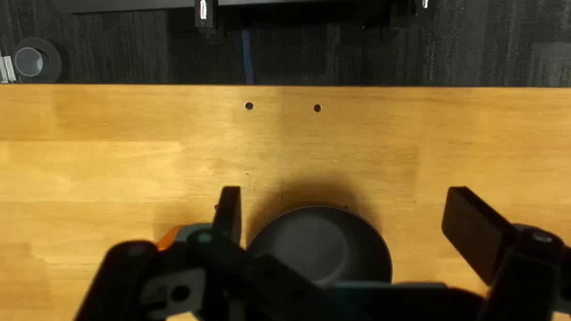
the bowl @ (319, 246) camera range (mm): 487
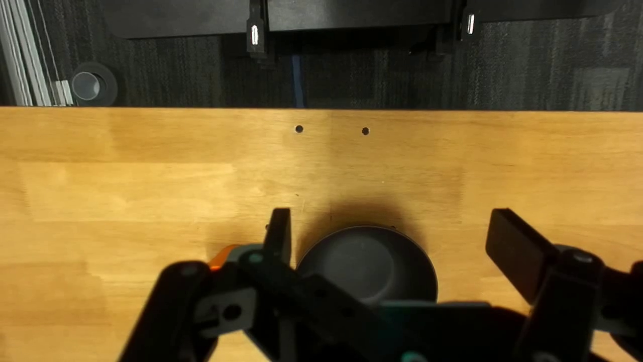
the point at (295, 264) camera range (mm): 489
